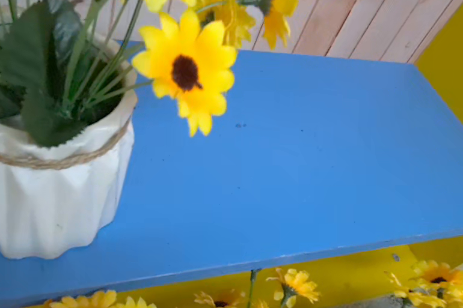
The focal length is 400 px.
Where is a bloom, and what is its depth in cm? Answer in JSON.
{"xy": [188, 61], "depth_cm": 13.9}
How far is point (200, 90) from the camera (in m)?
0.141
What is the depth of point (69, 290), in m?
0.204
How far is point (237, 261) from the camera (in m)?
0.243
